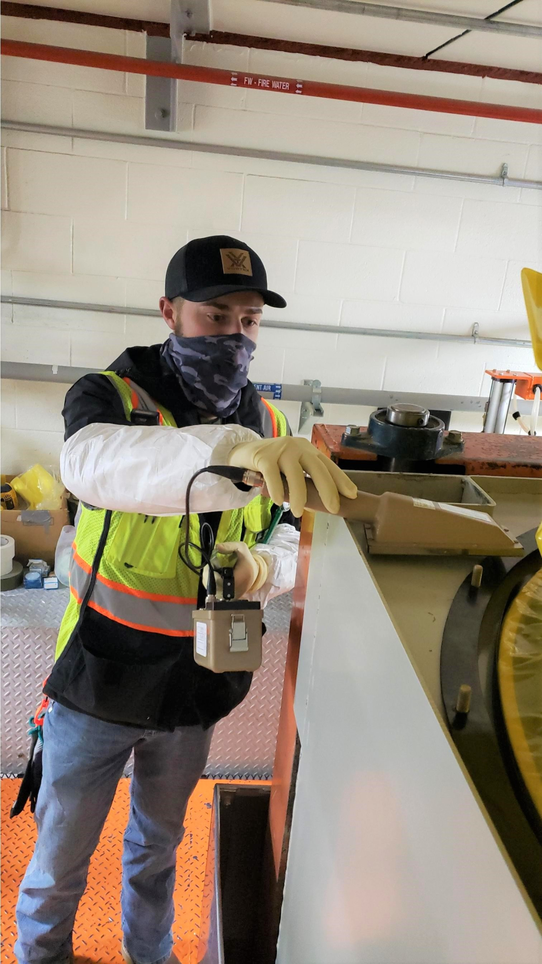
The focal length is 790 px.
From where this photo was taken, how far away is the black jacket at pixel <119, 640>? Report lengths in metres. Approximately 1.655 m.
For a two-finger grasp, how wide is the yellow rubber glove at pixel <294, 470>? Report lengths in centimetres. Approximately 10.9 cm.
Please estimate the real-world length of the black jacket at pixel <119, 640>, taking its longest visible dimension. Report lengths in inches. Approximately 31.3 in.
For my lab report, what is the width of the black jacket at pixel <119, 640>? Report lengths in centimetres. Approximately 46.5 cm.
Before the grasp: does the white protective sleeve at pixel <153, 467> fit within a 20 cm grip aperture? Yes.
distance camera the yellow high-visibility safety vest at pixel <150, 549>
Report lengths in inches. Approximately 64.6 in.
